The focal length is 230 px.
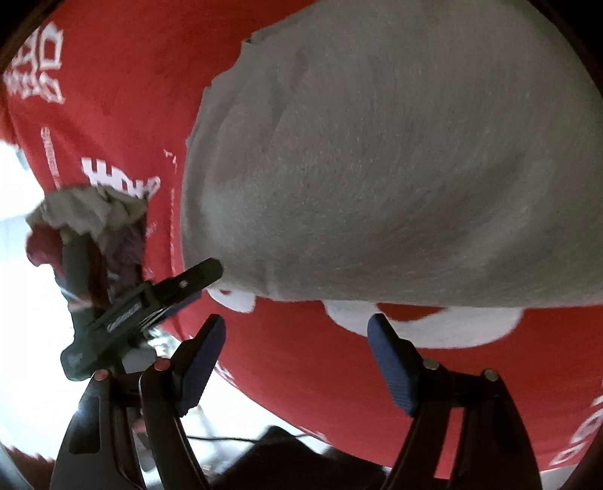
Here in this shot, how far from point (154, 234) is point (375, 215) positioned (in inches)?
27.00

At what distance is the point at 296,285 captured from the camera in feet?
0.52

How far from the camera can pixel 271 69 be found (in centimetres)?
15.4

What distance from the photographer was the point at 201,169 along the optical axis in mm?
229

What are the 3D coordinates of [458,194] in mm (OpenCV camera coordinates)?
(71, -27, 80)

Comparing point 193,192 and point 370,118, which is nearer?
point 370,118

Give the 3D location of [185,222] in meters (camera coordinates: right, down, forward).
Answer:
(-0.133, -0.040, 0.255)

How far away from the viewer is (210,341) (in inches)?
3.72

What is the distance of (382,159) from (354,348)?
4.64 inches

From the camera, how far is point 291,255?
0.520 ft

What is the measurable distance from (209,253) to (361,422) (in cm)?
22.0

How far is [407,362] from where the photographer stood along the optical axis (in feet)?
0.24

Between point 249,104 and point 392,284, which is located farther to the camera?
point 249,104

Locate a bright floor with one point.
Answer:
(29, 376)

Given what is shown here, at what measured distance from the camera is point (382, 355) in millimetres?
92

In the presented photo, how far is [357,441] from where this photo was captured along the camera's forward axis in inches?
6.21

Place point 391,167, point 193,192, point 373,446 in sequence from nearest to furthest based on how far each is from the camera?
point 391,167 < point 373,446 < point 193,192

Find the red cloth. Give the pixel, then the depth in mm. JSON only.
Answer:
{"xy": [338, 362], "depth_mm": 155}

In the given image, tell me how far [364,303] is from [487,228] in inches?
3.32
